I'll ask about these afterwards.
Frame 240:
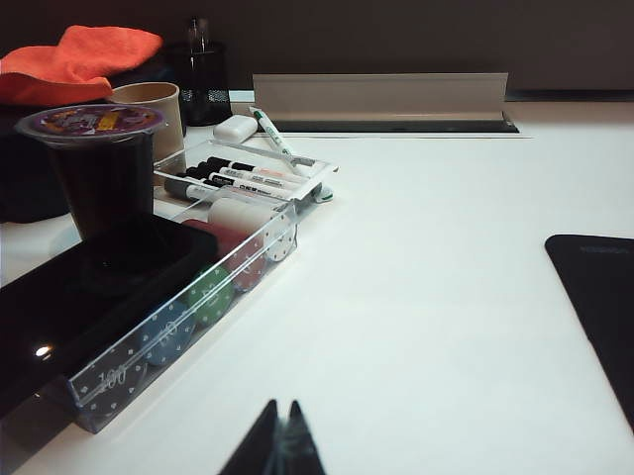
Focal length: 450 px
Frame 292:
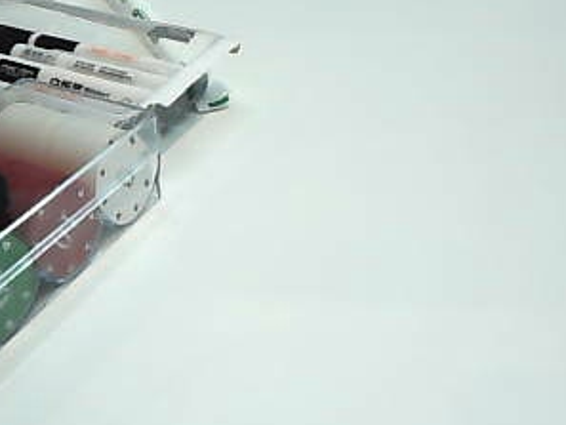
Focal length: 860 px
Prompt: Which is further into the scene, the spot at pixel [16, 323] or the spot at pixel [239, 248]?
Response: The spot at pixel [239, 248] is further away.

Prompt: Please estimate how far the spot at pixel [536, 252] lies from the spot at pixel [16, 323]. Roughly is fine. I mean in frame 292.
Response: Somewhere around 0.20 m.

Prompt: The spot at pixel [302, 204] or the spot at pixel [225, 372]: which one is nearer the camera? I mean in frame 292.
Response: The spot at pixel [225, 372] is closest.

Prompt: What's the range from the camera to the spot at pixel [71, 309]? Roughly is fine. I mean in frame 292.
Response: Depth: 0.32 m.

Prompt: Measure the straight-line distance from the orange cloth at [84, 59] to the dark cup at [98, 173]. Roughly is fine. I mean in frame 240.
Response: Roughly 0.30 m.

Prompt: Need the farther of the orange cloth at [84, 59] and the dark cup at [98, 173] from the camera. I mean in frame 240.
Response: The orange cloth is more distant.

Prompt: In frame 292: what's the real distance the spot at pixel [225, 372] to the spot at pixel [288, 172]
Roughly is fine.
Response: ~0.13 m

